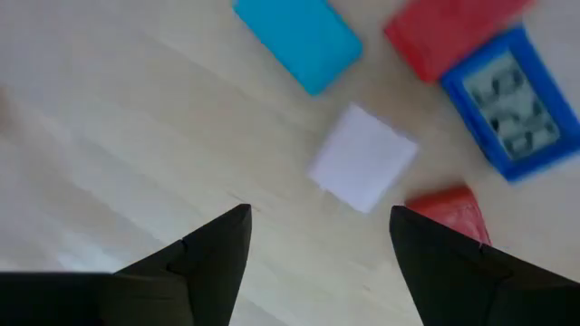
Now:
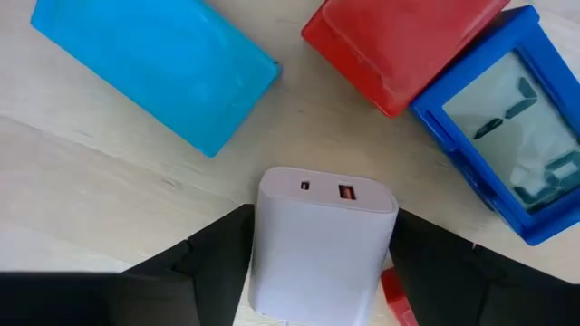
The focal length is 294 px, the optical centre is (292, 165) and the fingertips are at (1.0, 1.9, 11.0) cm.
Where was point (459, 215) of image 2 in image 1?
[466, 167]
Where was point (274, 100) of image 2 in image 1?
[356, 70]
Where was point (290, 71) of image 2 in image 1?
[368, 49]
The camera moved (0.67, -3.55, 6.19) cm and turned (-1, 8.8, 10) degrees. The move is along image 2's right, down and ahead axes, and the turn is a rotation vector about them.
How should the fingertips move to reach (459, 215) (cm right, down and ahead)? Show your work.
Match in image 1: (466, 167)
Lens distortion: small
Without the rotation = (466, 167) rotated by (1, -8.8, -10) degrees = (408, 138)
Disparity in y = 138 - 215 = -77 px
Pixels from centre = 138 - 165 = -27 px
Depth = (focal length * move down - pixels from centre * move ahead) / disparity = (294 * (-3.55) - (-27) * 6.19) / (-77) = (-1043.7 - (-167.13)) / (-77) = -876.57 / (-77) = 11.4 cm
Right of the camera = (x - centre x) * depth / focal length = (459 - 292) * 11.4 / 294 = 6.5 cm
Down from the camera = (y - centre y) * depth / focal length = (215 - 165) * 11.4 / 294 = 1.9 cm
Offset = (right, down, depth) - fingertips = (6.5, 1.9, 11.4) - (1.0, 1.9, 11.0) = (5.5, 0.0, 0.4) cm
Is that point where the fingertips would close? no
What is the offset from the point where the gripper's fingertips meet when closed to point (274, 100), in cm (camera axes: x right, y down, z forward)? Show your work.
Match in image 1: (356, 70)
Lens distortion: small
Without the rotation = (356, 70) rotated by (1, -8.8, -10) degrees = (293, 60)
Disparity in y = 60 - 100 = -40 px
Pixels from centre = 60 - 165 = -105 px
Depth = (focal length * move down - pixels from centre * move ahead) / disparity = (294 * (-3.55) - (-105) * 6.19) / (-40) = (-1043.7 - (-649.95)) / (-40) = -393.75 / (-40) = 9.8 cm
Right of the camera = (x - centre x) * depth / focal length = (274 - 292) * 9.8 / 294 = -0.6 cm
Down from the camera = (y - centre y) * depth / focal length = (100 - 165) * 9.8 / 294 = -2.2 cm
Offset = (right, down, depth) - fingertips = (-0.6, -2.2, 9.8) - (1.0, 1.9, 11.0) = (-1.6, -4.1, -1.2) cm
Is that point where the fingertips would close? no
